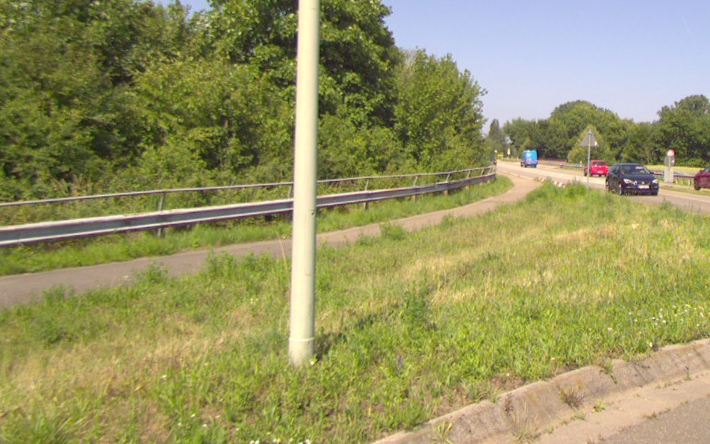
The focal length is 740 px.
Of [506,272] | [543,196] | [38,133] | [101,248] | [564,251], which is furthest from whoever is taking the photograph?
[543,196]

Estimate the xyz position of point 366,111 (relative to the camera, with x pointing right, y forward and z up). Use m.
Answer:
(0.50, 28.94, 4.16)

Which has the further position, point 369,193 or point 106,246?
point 369,193

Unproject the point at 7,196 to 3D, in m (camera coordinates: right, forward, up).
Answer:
(-6.29, 15.02, 0.50)

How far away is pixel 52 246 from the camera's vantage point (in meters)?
13.6

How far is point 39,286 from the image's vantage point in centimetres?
1087

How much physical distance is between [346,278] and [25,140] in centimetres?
816

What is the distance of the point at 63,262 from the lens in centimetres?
1269

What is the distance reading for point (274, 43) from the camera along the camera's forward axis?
32792 mm

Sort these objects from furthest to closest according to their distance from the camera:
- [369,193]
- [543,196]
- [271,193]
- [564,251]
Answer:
[543,196] > [369,193] > [271,193] > [564,251]

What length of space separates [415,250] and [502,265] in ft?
13.6

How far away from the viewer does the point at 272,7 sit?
28373mm

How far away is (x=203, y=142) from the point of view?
19823 mm

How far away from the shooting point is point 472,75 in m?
42.0

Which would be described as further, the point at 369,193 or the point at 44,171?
the point at 369,193

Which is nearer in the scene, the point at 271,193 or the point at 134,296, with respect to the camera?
the point at 134,296

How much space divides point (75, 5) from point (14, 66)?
399 cm

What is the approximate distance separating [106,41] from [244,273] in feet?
44.0

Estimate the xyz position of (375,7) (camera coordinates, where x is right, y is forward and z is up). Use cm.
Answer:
(87, 2961, 827)

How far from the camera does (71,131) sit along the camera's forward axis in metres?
16.7

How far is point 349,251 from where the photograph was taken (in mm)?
12989

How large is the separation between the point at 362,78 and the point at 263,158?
33.8 feet

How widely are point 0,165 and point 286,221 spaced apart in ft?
19.3
